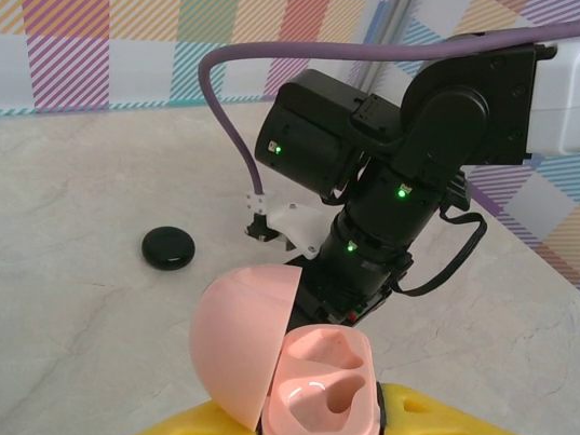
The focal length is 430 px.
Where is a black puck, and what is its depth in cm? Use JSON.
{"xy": [167, 245], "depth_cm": 40.3}
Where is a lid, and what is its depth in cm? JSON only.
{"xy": [240, 321], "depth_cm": 6.9}
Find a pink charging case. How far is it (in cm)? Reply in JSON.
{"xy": [307, 380], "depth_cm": 7.9}
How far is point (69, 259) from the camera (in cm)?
37.7
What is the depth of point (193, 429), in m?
0.069
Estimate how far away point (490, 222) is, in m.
0.691
